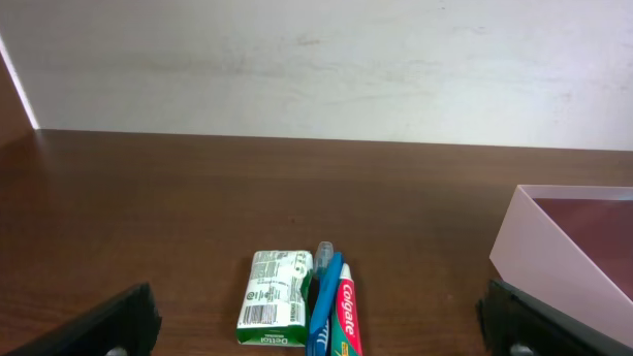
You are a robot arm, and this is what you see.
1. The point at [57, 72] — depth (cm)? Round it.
59 centimetres
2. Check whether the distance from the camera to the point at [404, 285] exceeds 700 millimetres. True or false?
False
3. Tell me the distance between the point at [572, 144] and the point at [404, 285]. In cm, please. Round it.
52 centimetres
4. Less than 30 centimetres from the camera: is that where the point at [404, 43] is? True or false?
False
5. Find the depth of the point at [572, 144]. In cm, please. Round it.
61 centimetres
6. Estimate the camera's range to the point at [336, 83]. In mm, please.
577 millimetres
